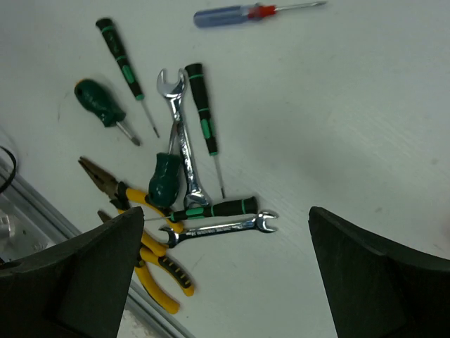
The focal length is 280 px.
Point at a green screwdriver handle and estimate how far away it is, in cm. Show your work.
Pixel: (105, 24)
Edge pixels: (101, 18), (143, 97)
Apparent size = sqrt((143 - 101)^2 + (97 - 18)^2) = 89 px
Actual size ≈ 9.8 cm
Distance = focal length * actual size / apparent size = 280 * 9.8 / 89 = 30.8 cm
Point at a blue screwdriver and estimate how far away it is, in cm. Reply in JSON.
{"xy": [235, 14], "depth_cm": 27.5}
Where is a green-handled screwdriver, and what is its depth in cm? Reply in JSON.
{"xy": [194, 70], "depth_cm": 28.9}
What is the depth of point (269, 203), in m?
0.300
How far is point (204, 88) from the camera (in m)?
0.293
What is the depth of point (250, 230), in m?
0.311
